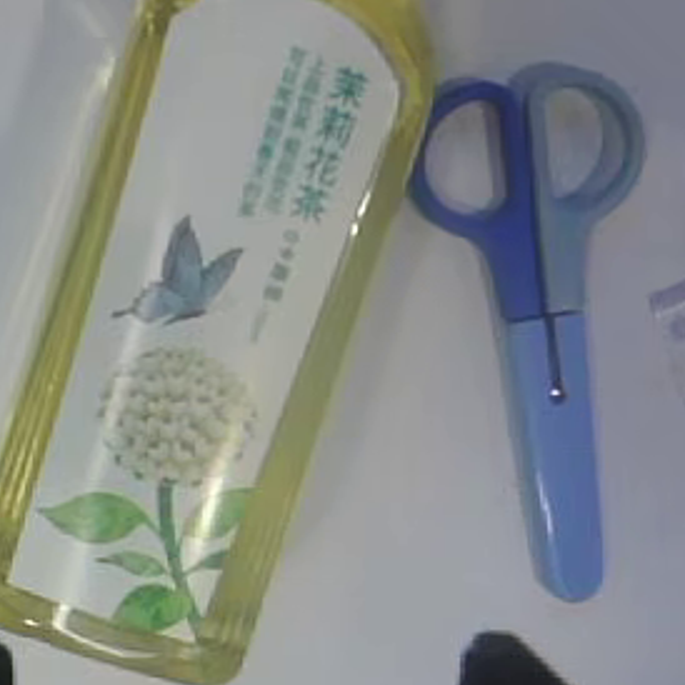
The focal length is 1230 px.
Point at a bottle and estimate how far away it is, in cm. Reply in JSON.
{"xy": [268, 101], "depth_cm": 21.8}
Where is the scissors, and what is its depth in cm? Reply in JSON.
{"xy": [528, 236], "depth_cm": 28.0}
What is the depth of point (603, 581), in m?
0.296
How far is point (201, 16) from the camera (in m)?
0.220
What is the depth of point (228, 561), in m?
0.229
